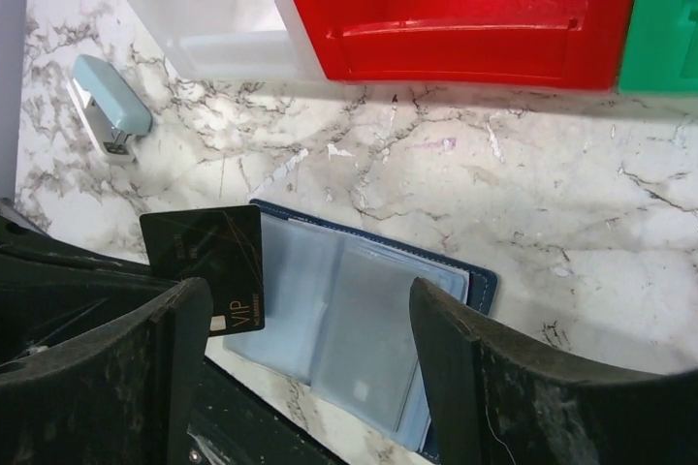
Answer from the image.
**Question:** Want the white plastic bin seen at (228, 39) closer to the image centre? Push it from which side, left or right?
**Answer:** left

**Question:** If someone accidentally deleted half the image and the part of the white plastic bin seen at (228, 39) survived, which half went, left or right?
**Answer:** right

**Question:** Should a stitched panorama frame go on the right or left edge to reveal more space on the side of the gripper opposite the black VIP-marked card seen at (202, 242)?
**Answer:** right

